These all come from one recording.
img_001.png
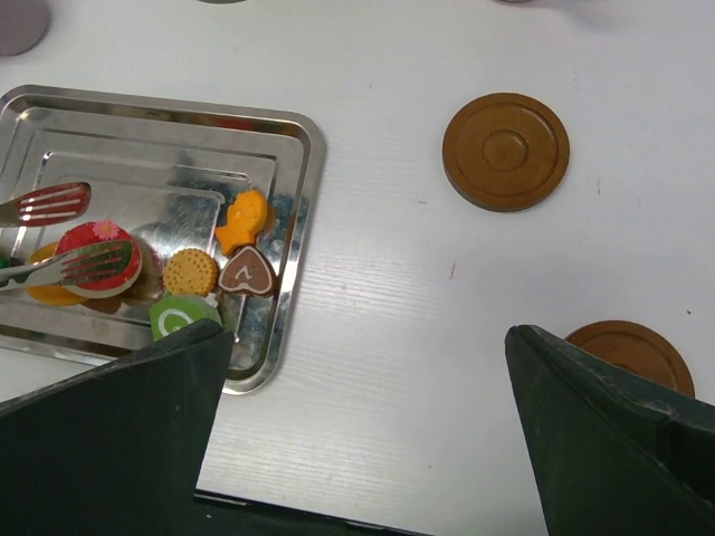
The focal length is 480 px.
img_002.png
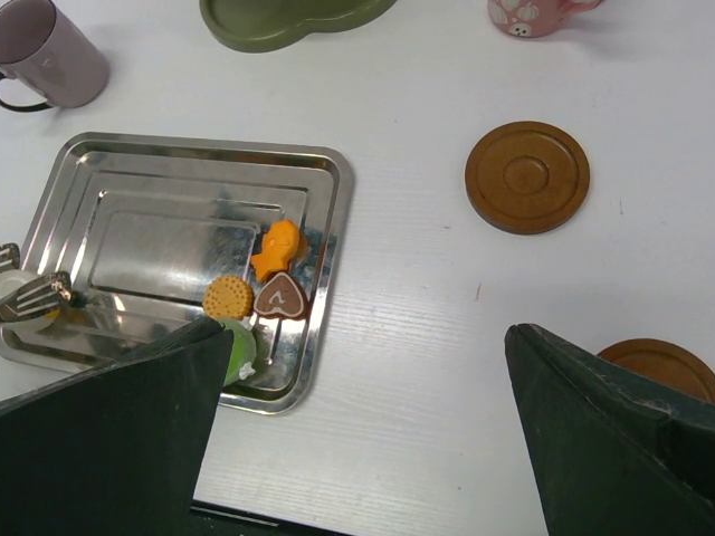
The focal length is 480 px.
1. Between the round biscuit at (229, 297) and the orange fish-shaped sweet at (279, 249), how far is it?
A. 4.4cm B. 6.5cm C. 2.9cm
B
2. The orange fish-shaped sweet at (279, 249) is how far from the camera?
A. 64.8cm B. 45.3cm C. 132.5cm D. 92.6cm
B
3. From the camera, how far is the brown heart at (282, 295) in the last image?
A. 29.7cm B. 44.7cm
B
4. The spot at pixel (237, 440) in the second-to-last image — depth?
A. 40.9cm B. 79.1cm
A
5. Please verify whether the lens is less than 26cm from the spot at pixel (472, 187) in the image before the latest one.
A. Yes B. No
B
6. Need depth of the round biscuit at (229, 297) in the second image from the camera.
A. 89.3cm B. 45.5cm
B
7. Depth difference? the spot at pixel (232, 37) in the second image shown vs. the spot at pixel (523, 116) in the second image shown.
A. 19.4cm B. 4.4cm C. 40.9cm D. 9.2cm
D
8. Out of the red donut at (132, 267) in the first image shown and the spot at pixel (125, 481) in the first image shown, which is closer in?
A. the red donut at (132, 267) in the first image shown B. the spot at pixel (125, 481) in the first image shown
B
